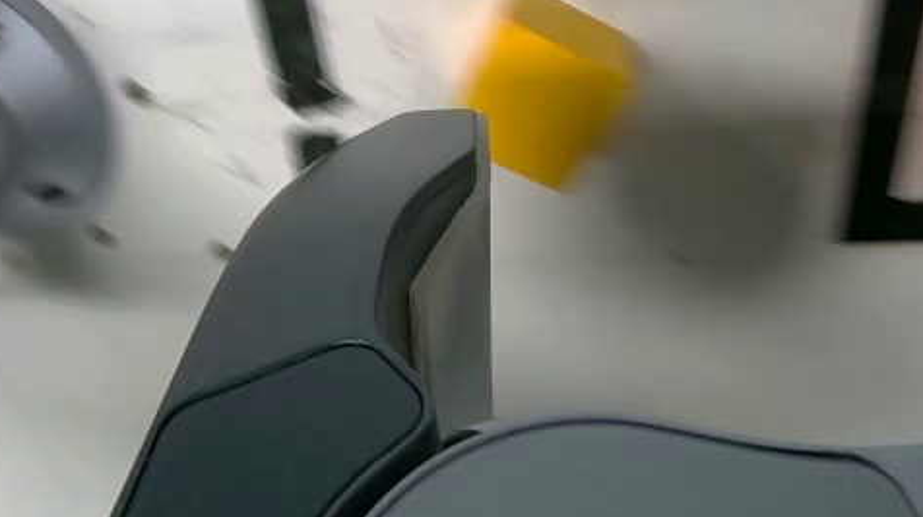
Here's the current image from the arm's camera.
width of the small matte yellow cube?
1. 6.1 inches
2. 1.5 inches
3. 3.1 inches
2
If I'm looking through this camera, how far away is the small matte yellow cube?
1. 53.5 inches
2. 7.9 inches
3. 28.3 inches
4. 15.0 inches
2
